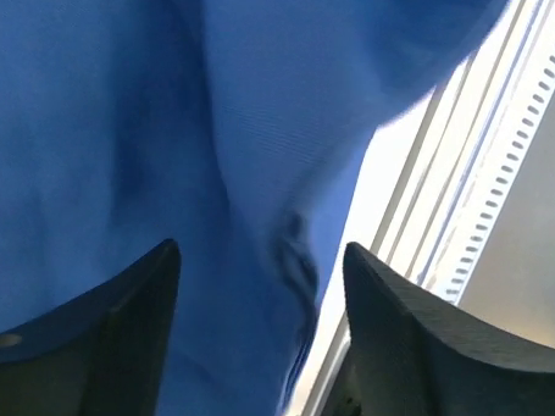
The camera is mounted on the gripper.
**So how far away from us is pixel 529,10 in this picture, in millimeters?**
about 359 mm

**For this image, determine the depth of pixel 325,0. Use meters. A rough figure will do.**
about 0.11 m

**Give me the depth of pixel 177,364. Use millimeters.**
about 172 mm

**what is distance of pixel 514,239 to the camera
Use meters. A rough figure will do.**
about 0.46 m

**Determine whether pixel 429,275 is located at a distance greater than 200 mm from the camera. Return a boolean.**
true

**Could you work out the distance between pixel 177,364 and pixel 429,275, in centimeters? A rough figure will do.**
about 29 cm

